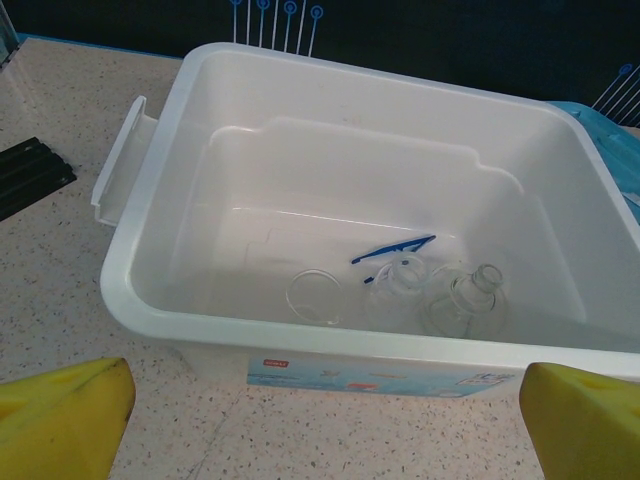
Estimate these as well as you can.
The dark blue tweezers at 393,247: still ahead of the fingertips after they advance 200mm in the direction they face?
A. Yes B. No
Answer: A. Yes
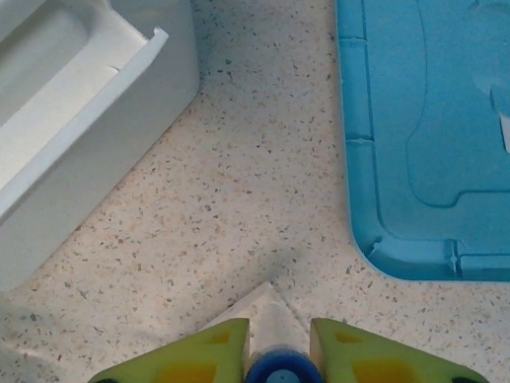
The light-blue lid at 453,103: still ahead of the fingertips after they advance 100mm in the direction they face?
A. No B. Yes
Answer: B. Yes
